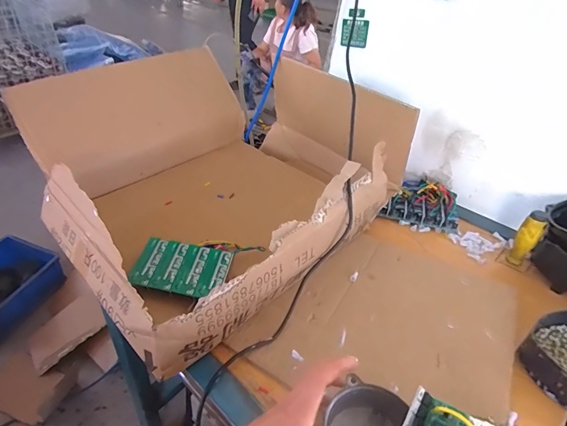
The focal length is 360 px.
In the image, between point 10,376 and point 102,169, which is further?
point 10,376

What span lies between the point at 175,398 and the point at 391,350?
2.603 feet

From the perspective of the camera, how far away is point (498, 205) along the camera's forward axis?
0.799m

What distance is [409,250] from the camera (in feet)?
2.309

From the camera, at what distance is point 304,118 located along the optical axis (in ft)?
2.879

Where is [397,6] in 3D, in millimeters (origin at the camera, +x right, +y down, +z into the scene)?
(228, -426, 775)

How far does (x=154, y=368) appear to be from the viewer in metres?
0.438

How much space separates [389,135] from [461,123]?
26.8 centimetres

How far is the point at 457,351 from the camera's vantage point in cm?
53.8

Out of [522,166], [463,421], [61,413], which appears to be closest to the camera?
[463,421]

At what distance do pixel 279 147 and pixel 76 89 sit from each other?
1.549 ft

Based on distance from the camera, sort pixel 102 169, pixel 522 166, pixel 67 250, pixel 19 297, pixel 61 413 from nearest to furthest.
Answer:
pixel 67 250 → pixel 102 169 → pixel 522 166 → pixel 61 413 → pixel 19 297

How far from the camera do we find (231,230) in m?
0.689

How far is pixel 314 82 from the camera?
0.817m

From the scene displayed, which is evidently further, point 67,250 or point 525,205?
point 525,205

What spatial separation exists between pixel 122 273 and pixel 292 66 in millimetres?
573

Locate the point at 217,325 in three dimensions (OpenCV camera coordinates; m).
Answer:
(-0.083, 0.137, 0.443)

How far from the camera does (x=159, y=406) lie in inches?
40.84

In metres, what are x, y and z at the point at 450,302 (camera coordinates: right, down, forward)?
(0.254, 0.138, 0.607)

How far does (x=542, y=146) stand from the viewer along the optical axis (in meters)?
0.751

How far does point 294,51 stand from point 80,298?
7.244 feet

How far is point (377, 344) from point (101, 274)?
1.282ft

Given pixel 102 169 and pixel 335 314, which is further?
pixel 102 169
